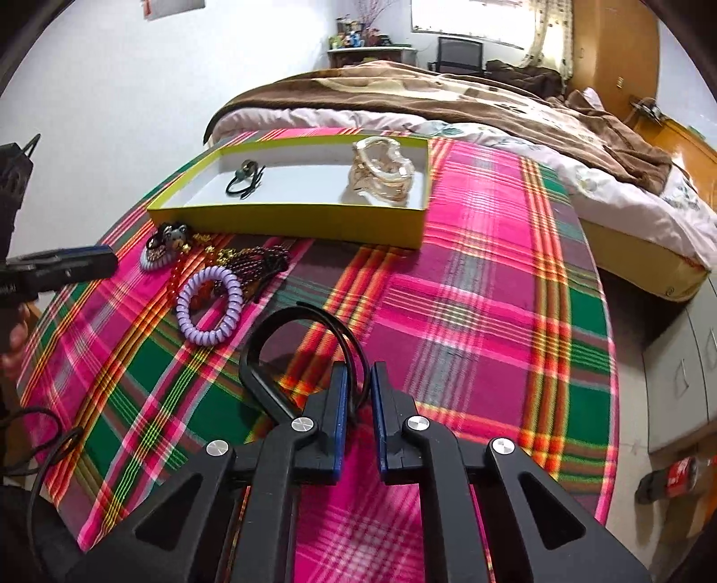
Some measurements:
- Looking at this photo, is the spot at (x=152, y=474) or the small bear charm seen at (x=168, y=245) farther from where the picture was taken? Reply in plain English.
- The small bear charm seen at (x=168, y=245) is more distant.
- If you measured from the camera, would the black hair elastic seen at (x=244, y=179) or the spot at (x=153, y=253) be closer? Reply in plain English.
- The spot at (x=153, y=253), by the look of it.
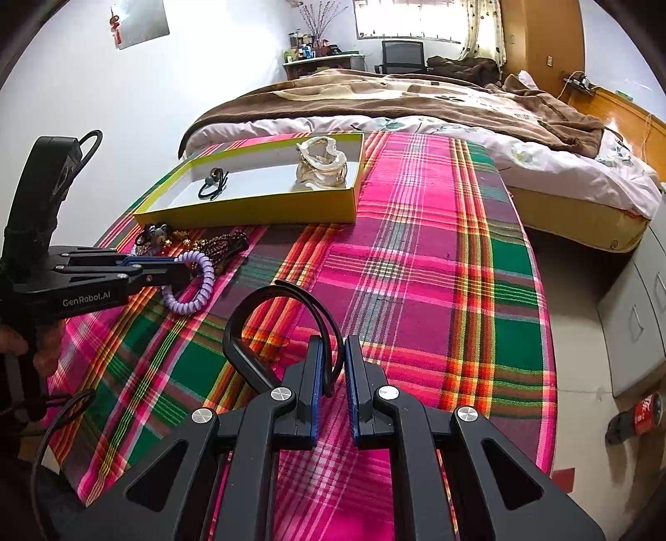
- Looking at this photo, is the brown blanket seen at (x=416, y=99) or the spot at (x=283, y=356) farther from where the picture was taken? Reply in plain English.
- The brown blanket seen at (x=416, y=99) is more distant.
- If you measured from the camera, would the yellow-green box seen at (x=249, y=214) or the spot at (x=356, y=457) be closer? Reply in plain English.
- The spot at (x=356, y=457), by the look of it.
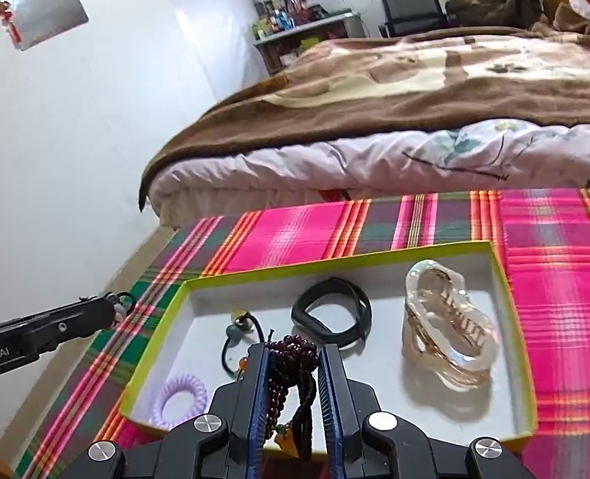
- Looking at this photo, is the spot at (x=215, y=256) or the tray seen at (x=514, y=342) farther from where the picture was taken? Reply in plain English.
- The spot at (x=215, y=256) is more distant.
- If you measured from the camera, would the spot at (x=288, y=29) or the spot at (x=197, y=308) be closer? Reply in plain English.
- The spot at (x=197, y=308), by the look of it.
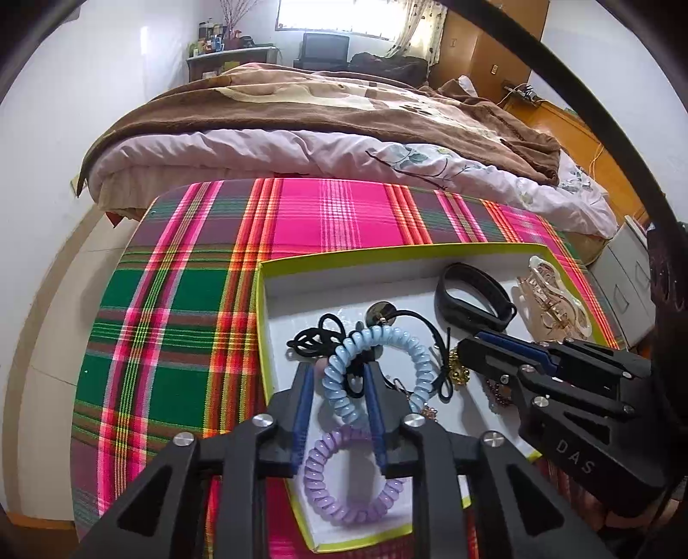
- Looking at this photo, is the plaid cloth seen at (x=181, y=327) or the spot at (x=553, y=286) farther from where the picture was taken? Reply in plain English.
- The spot at (x=553, y=286) is more distant.
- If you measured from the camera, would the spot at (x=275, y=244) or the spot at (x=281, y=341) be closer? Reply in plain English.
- The spot at (x=281, y=341), by the look of it.
